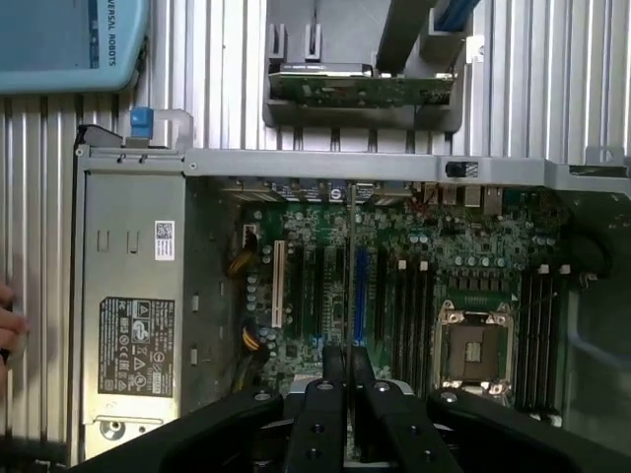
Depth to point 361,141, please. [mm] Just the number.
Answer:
408
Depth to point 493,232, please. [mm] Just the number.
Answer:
384
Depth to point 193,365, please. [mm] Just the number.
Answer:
276
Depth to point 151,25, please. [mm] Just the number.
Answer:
414
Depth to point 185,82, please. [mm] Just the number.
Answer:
414
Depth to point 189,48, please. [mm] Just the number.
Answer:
414
